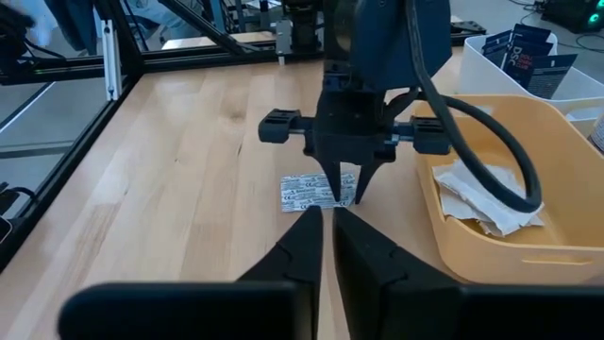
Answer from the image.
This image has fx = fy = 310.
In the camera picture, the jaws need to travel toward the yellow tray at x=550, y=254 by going down.
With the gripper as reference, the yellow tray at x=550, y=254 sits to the right.
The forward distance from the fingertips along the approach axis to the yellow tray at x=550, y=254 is 8.0 centimetres.
